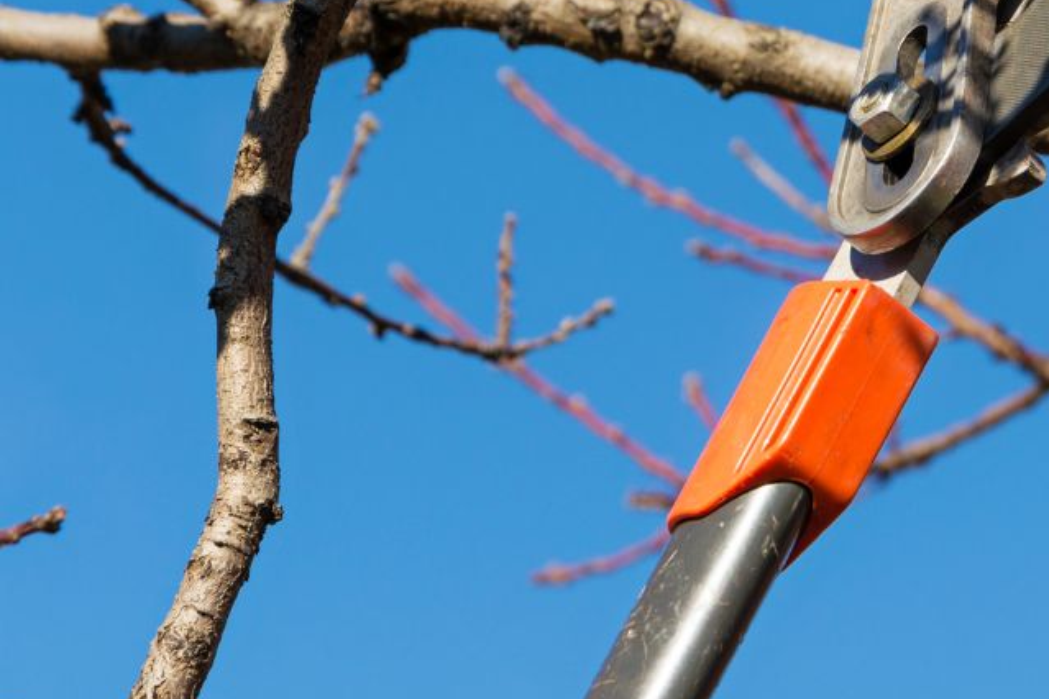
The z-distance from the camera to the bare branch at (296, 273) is 84.1 centimeters.
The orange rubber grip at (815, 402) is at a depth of 57.9 centimeters.
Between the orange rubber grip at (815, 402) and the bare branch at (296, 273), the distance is 29.9 centimeters.
